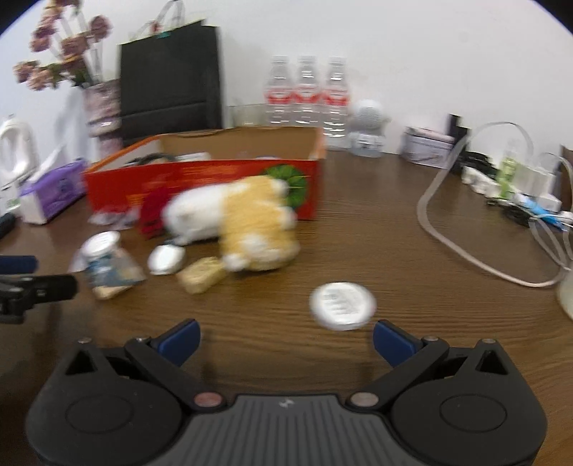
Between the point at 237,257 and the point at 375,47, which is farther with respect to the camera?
the point at 375,47

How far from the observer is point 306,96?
1.650ft

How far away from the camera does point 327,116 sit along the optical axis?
52.9cm

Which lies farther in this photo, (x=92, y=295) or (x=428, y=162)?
(x=428, y=162)

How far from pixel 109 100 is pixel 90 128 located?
9.6 cm

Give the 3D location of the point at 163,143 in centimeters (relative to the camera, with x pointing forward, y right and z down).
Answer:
(46.5, -25.5, -23.5)

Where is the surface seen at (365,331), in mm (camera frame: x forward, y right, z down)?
(176, 54, 51)

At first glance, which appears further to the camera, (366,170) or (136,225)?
(366,170)

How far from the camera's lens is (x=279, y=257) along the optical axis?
0.693 feet

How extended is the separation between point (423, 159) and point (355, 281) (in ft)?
1.52

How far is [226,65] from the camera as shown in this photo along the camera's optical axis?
515 millimetres

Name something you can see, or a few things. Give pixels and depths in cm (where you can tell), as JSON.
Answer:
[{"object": "white speaker", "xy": [369, 125], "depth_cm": 51.3}, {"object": "tan block", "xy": [202, 274], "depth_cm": 20.5}, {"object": "round white lid", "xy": [342, 305], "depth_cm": 18.3}, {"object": "power strip", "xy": [479, 181], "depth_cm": 41.2}, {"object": "white-lidded jar", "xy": [99, 251]}, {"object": "white-and-tan plush dog", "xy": [244, 222], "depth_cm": 20.2}]

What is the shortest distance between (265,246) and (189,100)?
475 millimetres

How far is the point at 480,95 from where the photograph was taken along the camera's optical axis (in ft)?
1.47

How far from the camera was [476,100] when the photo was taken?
46.1 centimetres

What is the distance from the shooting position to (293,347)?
6.56 inches

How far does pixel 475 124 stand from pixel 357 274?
624mm

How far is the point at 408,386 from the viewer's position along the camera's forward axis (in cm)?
6.1
